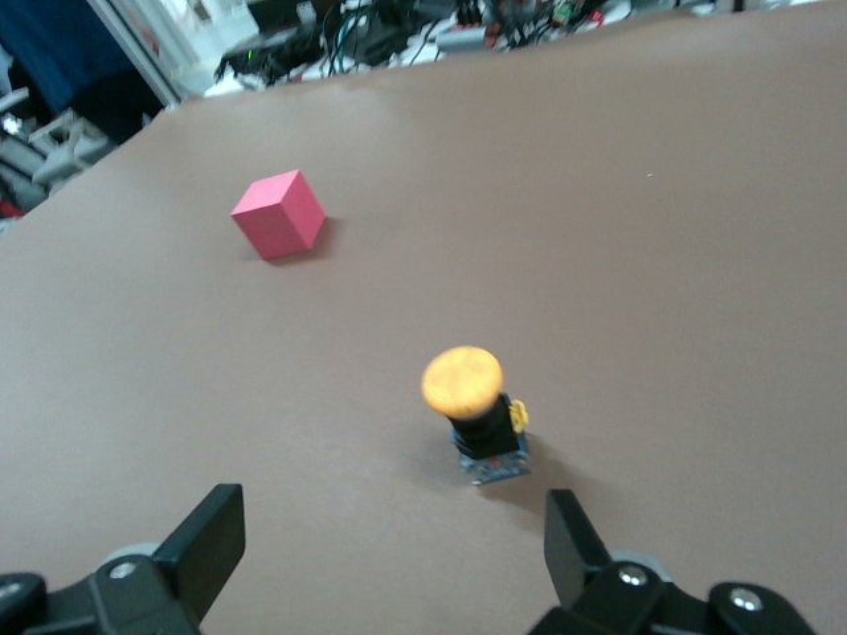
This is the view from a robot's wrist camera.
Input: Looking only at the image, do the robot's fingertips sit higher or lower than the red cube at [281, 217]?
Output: lower
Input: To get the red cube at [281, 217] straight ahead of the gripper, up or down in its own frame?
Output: up
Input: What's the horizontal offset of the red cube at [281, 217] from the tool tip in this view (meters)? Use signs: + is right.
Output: -0.13
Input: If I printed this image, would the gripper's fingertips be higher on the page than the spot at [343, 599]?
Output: yes
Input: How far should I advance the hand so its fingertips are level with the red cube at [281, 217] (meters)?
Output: 0.34
